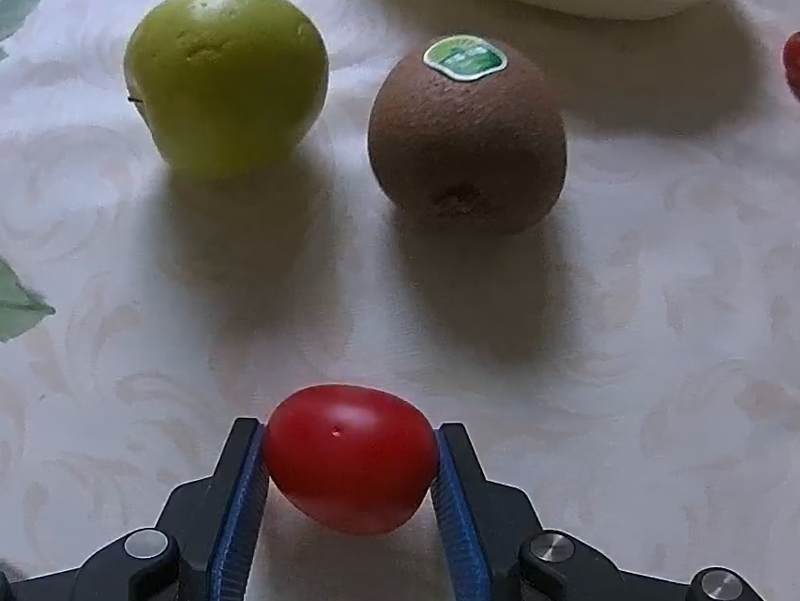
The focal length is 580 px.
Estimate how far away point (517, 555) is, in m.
0.073
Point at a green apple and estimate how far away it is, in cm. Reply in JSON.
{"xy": [224, 77], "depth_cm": 12.5}
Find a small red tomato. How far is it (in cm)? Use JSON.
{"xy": [349, 482], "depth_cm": 9.8}
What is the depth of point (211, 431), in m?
0.134
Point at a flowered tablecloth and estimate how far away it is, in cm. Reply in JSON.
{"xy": [682, 316], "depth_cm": 15.1}
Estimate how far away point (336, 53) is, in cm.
18.4
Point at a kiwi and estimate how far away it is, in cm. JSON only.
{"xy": [468, 138], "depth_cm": 12.7}
